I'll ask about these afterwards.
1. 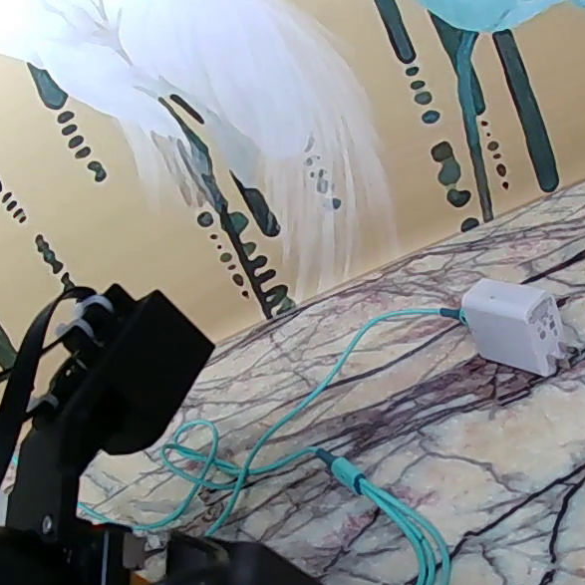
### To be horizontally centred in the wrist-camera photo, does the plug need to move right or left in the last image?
Left

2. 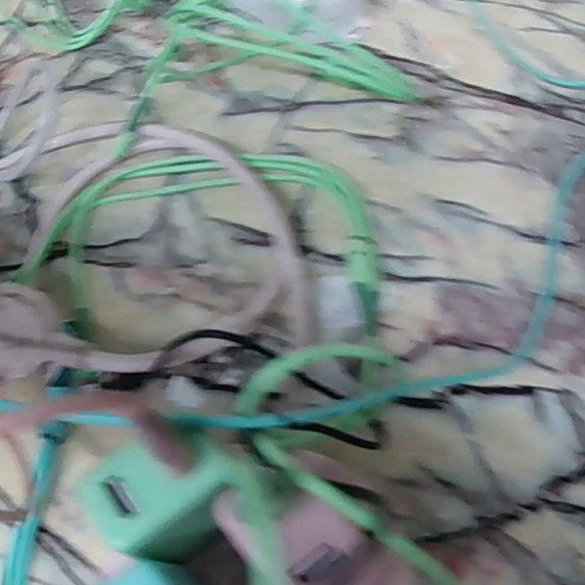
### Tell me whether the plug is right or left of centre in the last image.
Left

